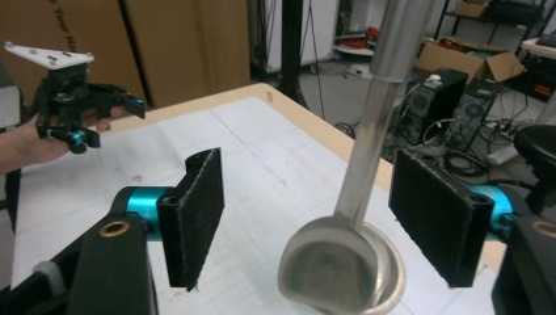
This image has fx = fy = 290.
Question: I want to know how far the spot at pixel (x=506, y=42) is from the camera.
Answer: 242.9 cm

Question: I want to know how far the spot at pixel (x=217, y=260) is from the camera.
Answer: 37.0 cm

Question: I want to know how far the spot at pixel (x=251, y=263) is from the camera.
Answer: 36.6 cm

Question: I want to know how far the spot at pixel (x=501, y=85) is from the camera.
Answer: 152.8 cm

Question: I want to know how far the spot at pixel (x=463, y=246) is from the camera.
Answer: 6.9 cm

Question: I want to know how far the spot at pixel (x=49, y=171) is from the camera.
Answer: 51.1 cm

